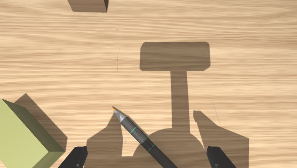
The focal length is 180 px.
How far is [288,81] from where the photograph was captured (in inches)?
9.80

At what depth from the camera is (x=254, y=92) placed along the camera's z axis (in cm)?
24.2

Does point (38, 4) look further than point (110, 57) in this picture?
Yes

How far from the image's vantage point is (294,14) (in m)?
0.289

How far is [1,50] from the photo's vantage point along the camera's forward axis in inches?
9.84

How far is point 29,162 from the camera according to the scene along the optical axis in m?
0.167

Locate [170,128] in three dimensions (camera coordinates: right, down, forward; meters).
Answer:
(0.027, 0.054, 0.222)

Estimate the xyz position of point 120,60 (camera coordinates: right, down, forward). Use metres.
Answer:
(-0.038, -0.033, 0.251)

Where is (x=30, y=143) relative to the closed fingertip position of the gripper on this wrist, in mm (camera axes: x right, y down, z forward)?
(-111, 14, 56)

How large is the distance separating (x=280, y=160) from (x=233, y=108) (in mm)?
76

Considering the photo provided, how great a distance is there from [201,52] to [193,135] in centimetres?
11.5

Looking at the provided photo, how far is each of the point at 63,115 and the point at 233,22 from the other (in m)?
0.276

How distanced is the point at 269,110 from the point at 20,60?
1.097 feet

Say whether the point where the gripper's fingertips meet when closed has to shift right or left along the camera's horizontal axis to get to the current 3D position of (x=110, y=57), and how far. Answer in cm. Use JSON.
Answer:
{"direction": "left", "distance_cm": 5.2}

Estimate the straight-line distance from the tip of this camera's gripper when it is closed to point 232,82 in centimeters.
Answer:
17.7

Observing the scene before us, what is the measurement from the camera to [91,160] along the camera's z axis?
0.206 m

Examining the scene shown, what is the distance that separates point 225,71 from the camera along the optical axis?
251mm

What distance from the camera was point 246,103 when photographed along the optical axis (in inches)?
9.28

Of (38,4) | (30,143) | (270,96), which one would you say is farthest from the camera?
(38,4)

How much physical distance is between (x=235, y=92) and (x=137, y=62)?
136mm

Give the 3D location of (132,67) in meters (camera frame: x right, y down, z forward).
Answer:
(-0.022, -0.023, 0.248)

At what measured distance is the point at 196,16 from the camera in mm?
281

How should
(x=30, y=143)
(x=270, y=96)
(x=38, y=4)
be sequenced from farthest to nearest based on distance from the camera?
(x=38, y=4), (x=270, y=96), (x=30, y=143)

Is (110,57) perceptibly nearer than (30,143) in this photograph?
No

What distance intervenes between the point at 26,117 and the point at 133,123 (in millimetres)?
116
